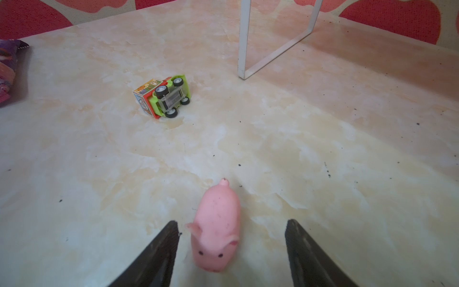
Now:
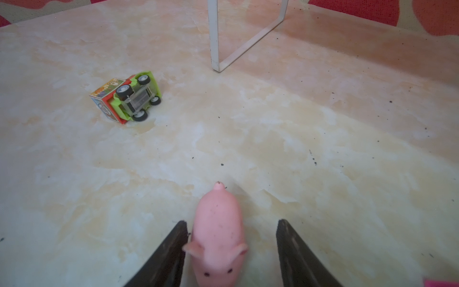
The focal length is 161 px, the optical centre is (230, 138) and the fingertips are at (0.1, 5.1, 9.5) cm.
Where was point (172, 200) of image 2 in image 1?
[193, 190]
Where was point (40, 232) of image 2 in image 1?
[87, 200]
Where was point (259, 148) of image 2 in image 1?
[275, 154]
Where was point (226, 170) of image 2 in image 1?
[242, 171]
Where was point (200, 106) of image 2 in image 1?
[224, 109]
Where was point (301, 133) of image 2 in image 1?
[317, 145]
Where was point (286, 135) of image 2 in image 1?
[303, 145]
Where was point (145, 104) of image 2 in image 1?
[176, 103]
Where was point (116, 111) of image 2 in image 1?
[153, 107]
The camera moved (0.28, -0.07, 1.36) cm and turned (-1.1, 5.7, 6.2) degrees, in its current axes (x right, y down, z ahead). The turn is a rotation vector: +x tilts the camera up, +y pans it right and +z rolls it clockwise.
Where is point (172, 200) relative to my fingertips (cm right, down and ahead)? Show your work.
Match in image 1: (193, 190)
Lens distortion: small
With the camera's turn undone = (193, 190) rotated by (1.1, -5.7, -6.2) degrees = (182, 193)
Shift in x = 182 - 172 = 10 px
Pixels from centre = 182 - 230 = -48 px
Depth = (focal length * move right - pixels from centre * move ahead) / shift = (161 * 0.28 - (-48) * 1.36) / 10 = (45.08 - (-65.28)) / 10 = 110.36 / 10 = 11.0 cm
Right of the camera: about -4.0 cm
Down from the camera: about 4.0 cm
From the fingertips = (right, down, depth) - fingertips = (-4.0, 4.0, 11.0) - (0.1, 5.1, 9.5) = (-4.1, -1.1, 1.5) cm
Would the fingertips close on that exact spot? no
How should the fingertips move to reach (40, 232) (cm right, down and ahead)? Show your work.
Match in image 1: (87, 200)
Lens distortion: small
With the camera's turn undone = (87, 200) rotated by (1.1, -5.7, -6.2) degrees = (65, 220)
Shift in x = 65 - 40 = 25 px
Pixels from centre = 65 - 230 = -165 px
Depth = (focal length * move right - pixels from centre * move ahead) / shift = (161 * 0.28 - (-165) * 1.36) / 25 = (45.08 - (-224.4)) / 25 = 269.48 / 25 = 10.8 cm
Right of the camera: about -12.8 cm
Down from the camera: about 5.9 cm
From the fingertips = (right, down, depth) - fingertips = (-12.8, 5.9, 10.8) - (0.1, 5.1, 9.5) = (-12.9, 0.8, 1.3) cm
Would the fingertips close on that exact spot? no
